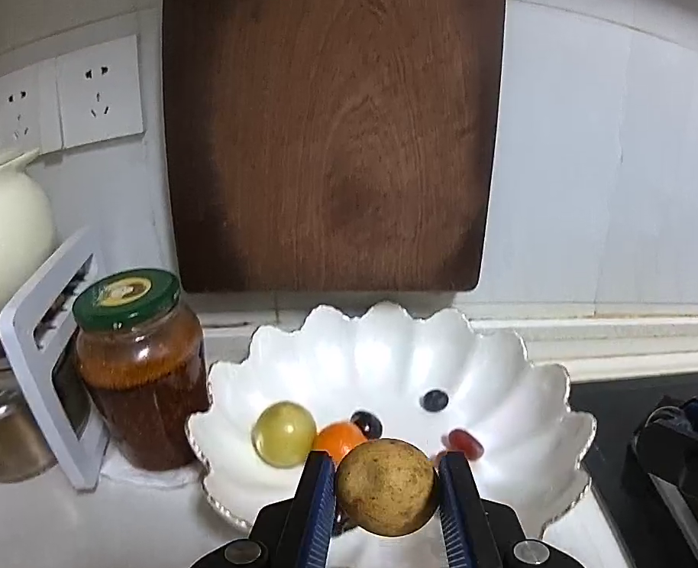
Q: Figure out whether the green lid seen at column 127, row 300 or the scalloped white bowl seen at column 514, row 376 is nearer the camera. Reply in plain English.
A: It's the green lid.
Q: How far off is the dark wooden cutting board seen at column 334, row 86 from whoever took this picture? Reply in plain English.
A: About 34.4 cm.
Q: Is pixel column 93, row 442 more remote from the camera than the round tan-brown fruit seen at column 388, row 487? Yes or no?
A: Yes.
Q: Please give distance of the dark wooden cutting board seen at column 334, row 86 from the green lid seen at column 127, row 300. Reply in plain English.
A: The distance is about 22.0 cm.
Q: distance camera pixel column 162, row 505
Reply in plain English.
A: Roughly 31.2 cm.
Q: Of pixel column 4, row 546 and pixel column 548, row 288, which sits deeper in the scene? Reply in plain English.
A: Pixel column 548, row 288, I'd say.
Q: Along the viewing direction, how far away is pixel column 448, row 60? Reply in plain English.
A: Pixel column 448, row 60 sits about 33.4 cm away.
